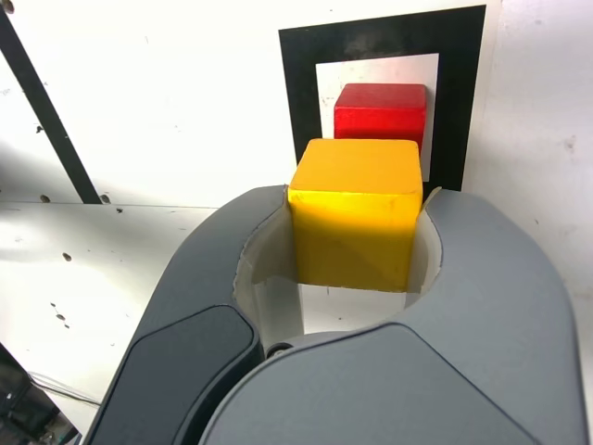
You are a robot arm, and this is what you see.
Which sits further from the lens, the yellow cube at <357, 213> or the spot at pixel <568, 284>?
the spot at pixel <568, 284>

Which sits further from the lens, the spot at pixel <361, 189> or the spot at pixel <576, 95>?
the spot at pixel <576, 95>

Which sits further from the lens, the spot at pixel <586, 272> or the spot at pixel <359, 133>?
the spot at pixel <586, 272>

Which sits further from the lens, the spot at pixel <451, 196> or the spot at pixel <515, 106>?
the spot at pixel <515, 106>

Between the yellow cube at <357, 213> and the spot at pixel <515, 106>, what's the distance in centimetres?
13.0 centimeters

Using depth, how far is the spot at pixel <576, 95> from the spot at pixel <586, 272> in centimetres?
11.2 centimeters

